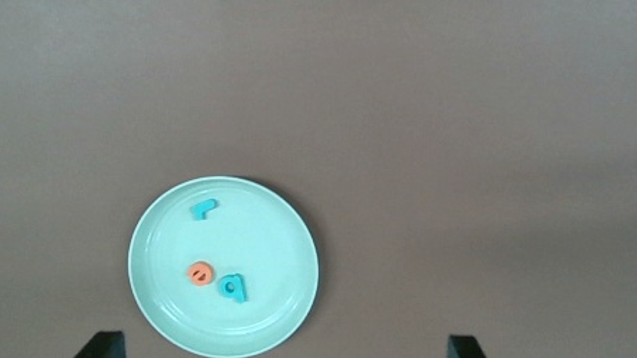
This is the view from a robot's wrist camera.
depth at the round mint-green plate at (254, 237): 58cm.
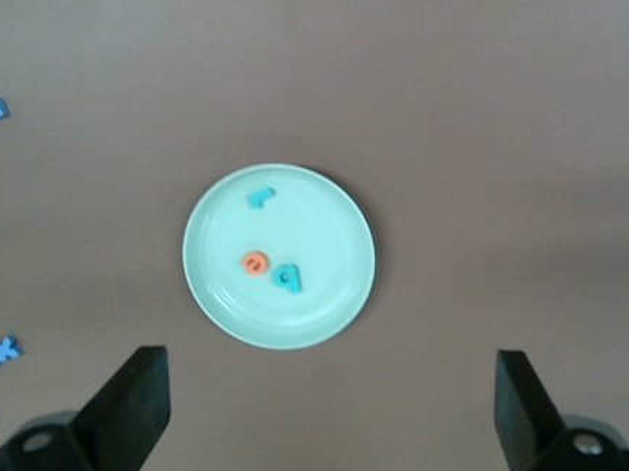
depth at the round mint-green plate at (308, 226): 58cm.
